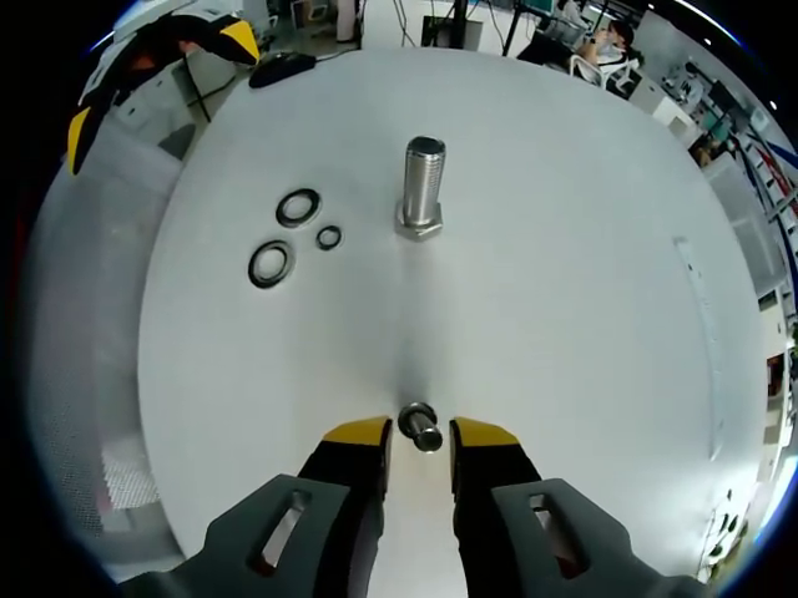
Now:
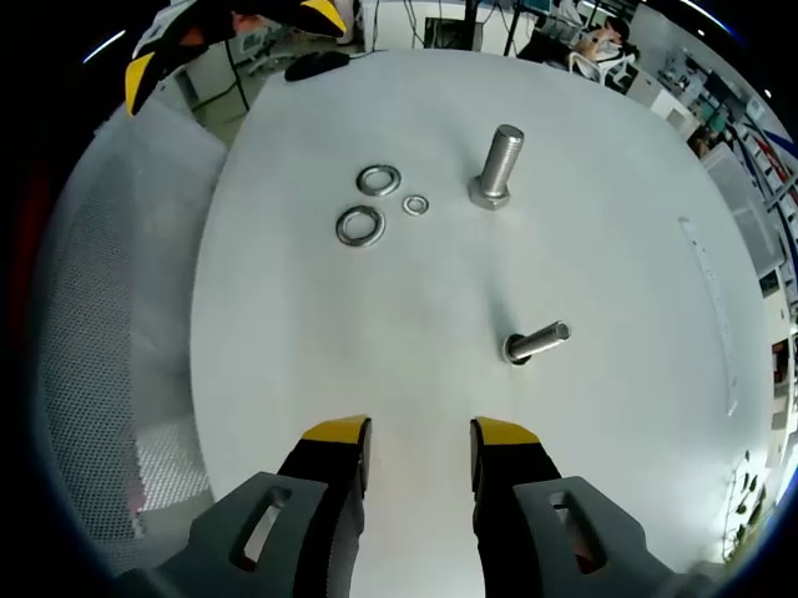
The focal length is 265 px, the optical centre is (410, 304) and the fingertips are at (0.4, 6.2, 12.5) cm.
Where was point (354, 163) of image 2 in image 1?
[282, 187]
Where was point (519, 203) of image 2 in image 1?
[458, 229]
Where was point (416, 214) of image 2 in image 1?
[327, 249]
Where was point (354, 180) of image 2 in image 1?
[275, 209]
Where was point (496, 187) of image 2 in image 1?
[422, 214]
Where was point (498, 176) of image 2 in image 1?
[422, 201]
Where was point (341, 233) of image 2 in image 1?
[252, 272]
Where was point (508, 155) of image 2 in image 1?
[427, 176]
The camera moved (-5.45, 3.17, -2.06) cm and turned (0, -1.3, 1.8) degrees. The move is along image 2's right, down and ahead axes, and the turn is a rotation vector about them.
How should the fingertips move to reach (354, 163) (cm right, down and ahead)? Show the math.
In image 1: (282, 187)
Lens distortion: too large to triangulate
Depth ~ 20.3 cm
Right of the camera ~ -4.9 cm
Down from the camera ~ -12.2 cm
Offset = (right, down, depth) - fingertips = (-4.9, -12.2, 20.3) - (0.4, 6.2, 12.5) = (-5.3, -18.4, 7.8) cm
Would closing now pinch that exact spot? no
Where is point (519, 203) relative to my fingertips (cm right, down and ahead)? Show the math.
In image 1: (458, 229)
Lens distortion: too large to triangulate
Depth ~ 19.2 cm
Right of the camera ~ 8.8 cm
Down from the camera ~ -8.2 cm
Offset = (right, down, depth) - fingertips = (8.8, -8.2, 19.2) - (0.4, 6.2, 12.5) = (8.4, -14.4, 6.7) cm
Would closing now pinch that exact spot? no
